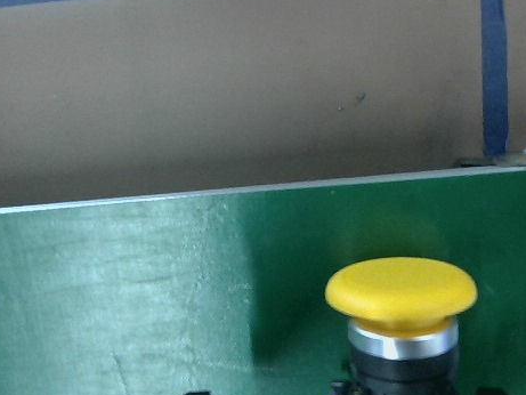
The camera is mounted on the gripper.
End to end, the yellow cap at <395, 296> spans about 0.042 meters.
